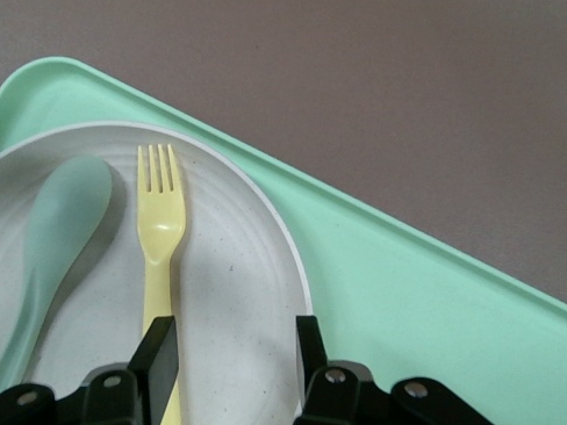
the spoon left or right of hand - Left
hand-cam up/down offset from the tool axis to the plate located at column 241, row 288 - Up by 0.002 meters
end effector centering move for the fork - Left by 0.037 meters, up by 0.039 meters
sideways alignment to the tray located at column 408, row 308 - Right by 0.082 meters
